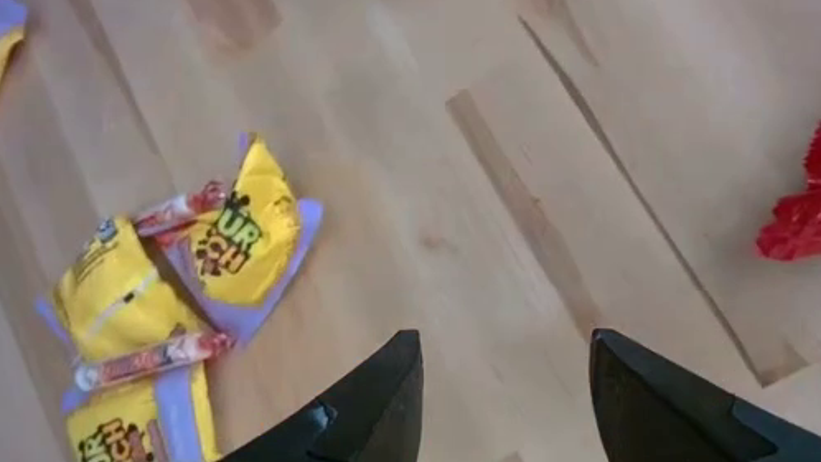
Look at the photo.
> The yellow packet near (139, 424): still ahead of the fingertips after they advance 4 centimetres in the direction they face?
Yes
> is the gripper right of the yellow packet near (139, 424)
Yes
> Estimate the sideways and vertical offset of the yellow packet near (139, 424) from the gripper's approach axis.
15.1 centimetres left, 8.7 centimetres down
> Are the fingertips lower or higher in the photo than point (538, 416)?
Higher
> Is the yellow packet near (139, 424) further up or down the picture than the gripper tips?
Down
